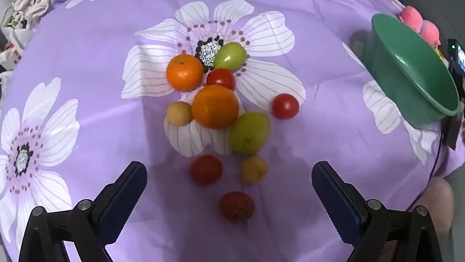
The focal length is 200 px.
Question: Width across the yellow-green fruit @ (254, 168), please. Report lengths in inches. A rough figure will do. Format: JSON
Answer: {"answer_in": 1}

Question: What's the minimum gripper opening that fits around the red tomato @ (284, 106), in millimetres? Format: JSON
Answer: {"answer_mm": 30}

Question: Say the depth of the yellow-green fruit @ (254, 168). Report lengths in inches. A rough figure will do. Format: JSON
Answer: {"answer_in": 6}

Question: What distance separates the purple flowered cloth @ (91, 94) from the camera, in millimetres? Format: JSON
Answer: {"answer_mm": 203}

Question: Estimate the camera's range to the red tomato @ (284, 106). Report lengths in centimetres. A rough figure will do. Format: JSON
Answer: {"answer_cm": 20}

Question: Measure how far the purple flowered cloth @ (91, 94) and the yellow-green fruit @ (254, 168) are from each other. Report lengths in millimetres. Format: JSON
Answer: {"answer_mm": 210}

